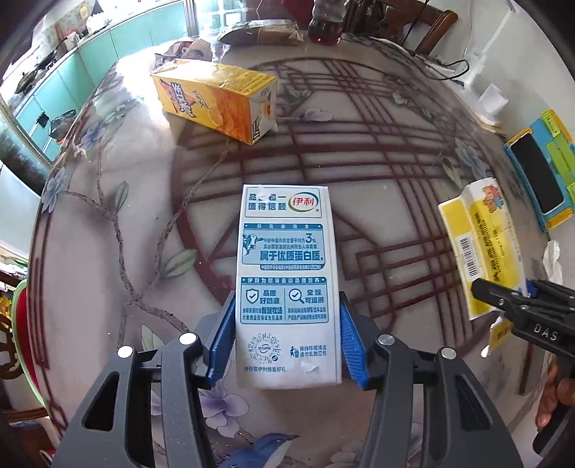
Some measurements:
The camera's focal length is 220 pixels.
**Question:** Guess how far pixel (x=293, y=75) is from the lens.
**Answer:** 0.230 metres

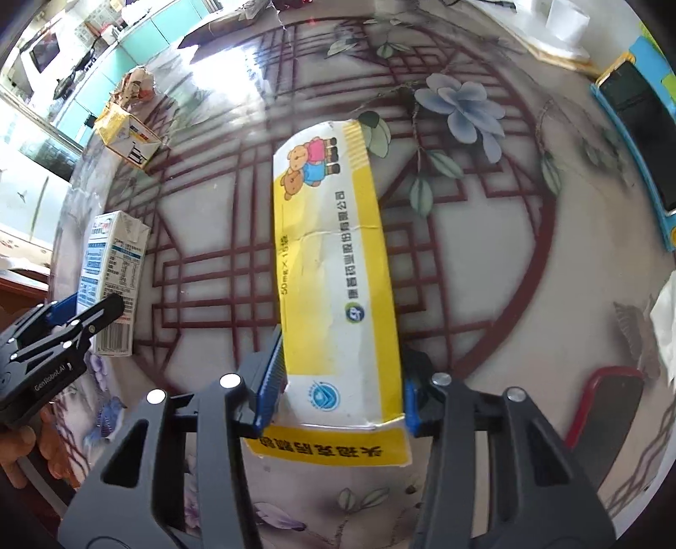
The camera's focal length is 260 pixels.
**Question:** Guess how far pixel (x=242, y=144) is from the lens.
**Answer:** 0.177 metres

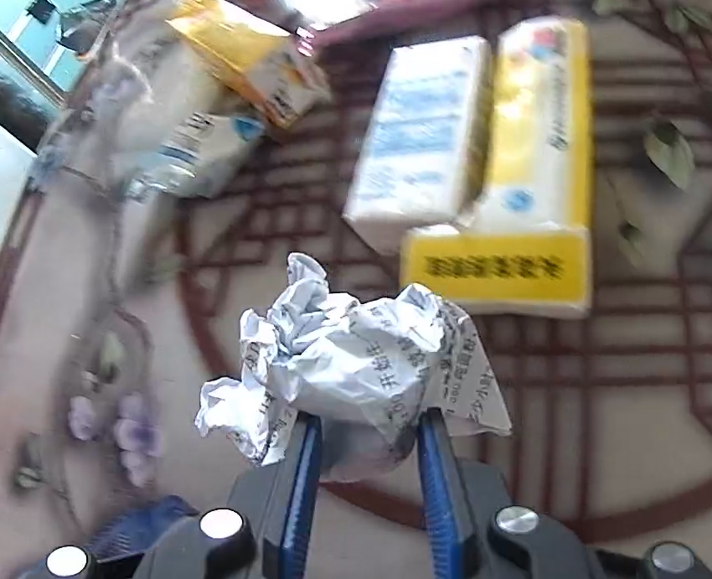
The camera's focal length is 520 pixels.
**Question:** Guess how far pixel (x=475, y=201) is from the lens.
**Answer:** 0.205 metres

